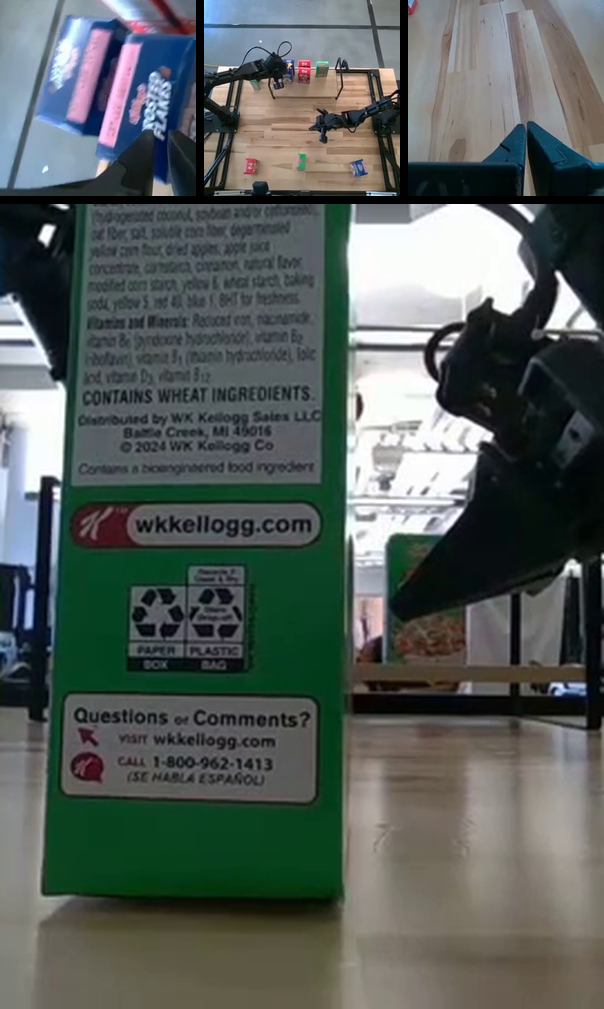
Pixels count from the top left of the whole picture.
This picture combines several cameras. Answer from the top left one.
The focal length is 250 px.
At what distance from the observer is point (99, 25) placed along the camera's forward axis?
14.4 centimetres

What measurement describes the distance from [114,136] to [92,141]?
52.64 inches

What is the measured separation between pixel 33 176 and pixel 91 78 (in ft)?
5.523

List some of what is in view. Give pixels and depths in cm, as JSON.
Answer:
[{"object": "blue boxes", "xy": [124, 81], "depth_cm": 12.5}]

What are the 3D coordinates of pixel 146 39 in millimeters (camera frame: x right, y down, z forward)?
(25, -30, 123)

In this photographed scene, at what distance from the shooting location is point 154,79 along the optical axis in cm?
11.6

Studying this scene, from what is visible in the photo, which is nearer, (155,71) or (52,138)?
(155,71)

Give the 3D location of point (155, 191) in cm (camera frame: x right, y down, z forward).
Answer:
(5.5, 9.0, 23.0)

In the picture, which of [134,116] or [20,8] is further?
[20,8]

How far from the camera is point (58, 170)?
1.562 metres

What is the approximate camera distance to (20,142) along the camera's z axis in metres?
1.831

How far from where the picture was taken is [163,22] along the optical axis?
0.189 meters

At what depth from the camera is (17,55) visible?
2039 millimetres

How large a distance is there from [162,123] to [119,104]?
25 mm

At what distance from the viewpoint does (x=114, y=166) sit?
0.228 ft

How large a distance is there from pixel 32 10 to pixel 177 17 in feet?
6.657

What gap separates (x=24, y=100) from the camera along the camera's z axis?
1.881m

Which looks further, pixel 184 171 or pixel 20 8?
pixel 20 8
